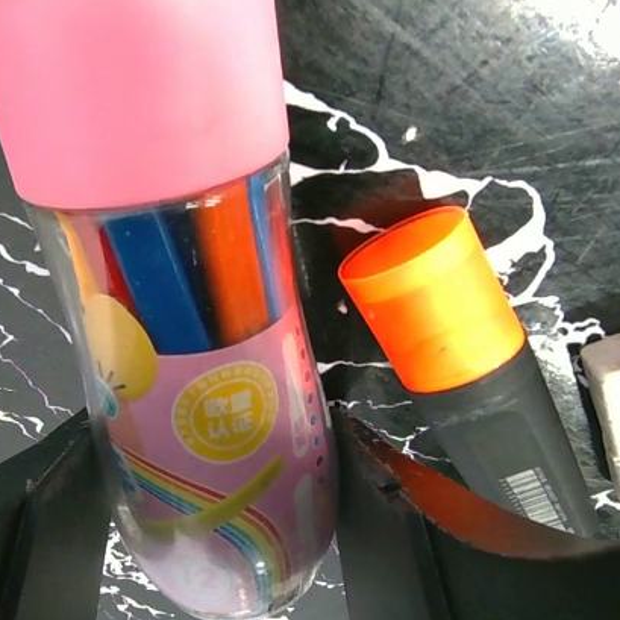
> Judging by the image, how wide do you think the orange-red cap located at (425, 288) is (m)?
My estimate is 0.025 m.
> From this vantage point, how far off is the pink cap located at (132, 82) (m)?
Looks like 0.074 m.
